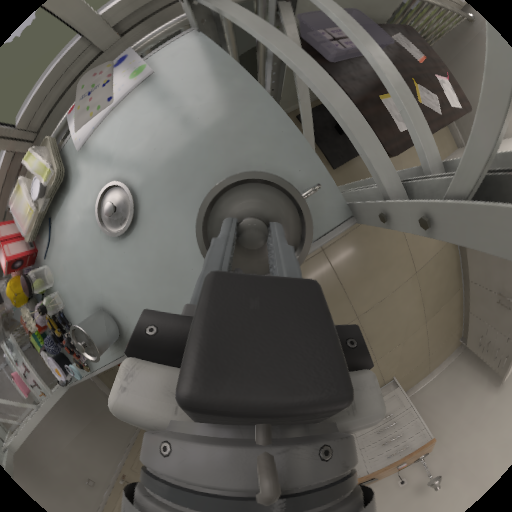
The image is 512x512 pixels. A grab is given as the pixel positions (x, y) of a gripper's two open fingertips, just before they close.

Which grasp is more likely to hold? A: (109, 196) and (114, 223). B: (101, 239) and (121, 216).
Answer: A

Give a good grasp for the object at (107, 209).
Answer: [[114, 195], [114, 222]]

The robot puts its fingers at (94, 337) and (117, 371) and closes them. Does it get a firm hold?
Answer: No

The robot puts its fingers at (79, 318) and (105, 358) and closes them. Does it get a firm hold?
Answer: Yes

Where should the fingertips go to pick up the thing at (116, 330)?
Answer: [[75, 321], [103, 358]]

